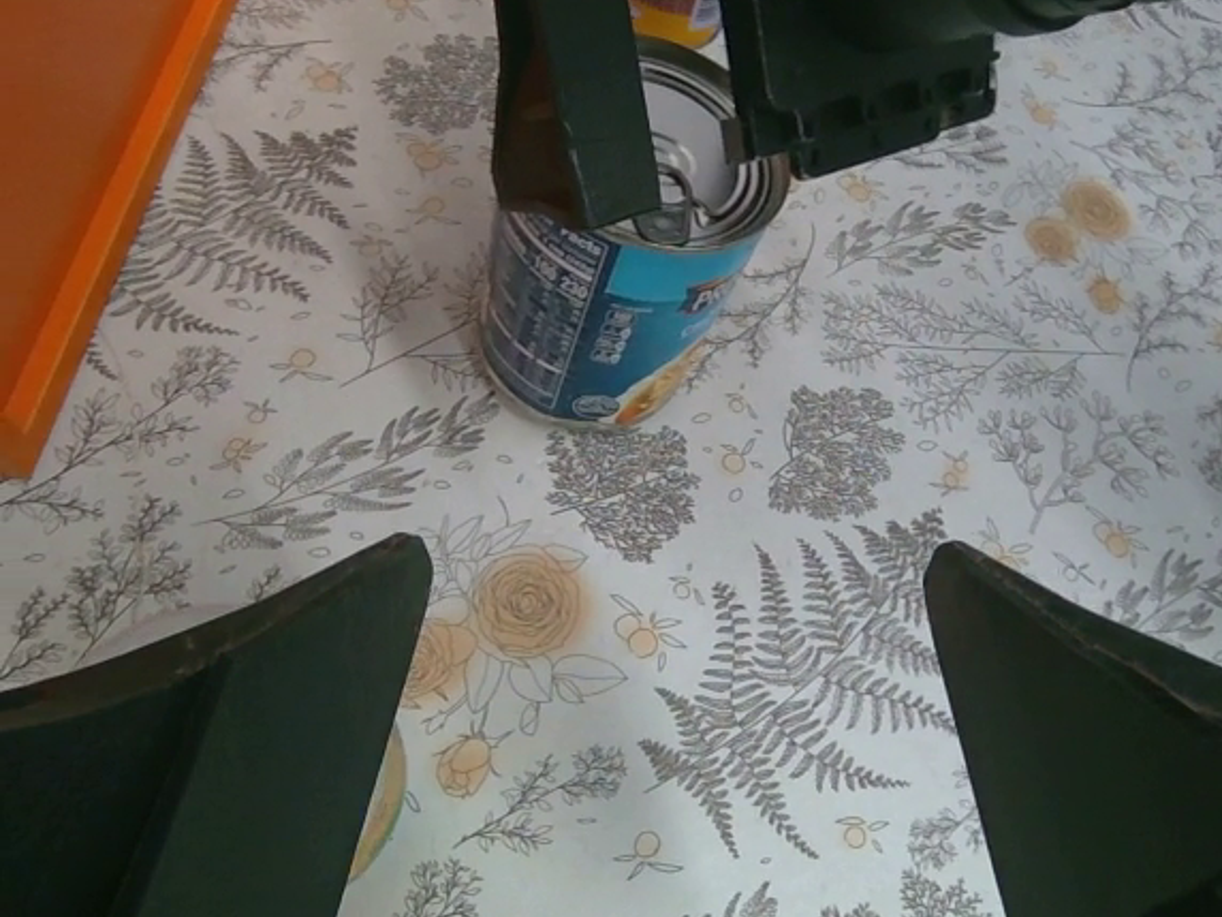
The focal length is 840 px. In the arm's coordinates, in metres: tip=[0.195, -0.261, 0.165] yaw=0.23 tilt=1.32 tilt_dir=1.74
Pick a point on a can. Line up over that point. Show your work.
Can: at (601, 317)
Spot straight below the gripper: (567, 696)
Gap right in the picture ≈ -0.006 m (measured parallel to the ground, though from here the point appears right of the landing spot)
Gap up in the picture ≈ 0.097 m
Picture right, in the arm's axes = (cos(yaw), sin(yaw)) = (cos(0.23), sin(0.23)) = (0.974, 0.228)
Picture up, in the arm's axes = (-sin(yaw), cos(yaw)) = (-0.228, 0.974)
Move = gap right · picture right + gap up · picture up = -0.006 · (0.974, 0.228) + 0.097 · (-0.228, 0.974) = (-0.028, 0.093) m
New position = tip + move = (0.195, -0.261) + (-0.028, 0.093) = (0.167, -0.168) m
Length of the move = √((-0.028)² + 0.093²) = 0.097 m
Lined up to begin with (within 0.02 m)? 0.097 ≥ 0.02, so no
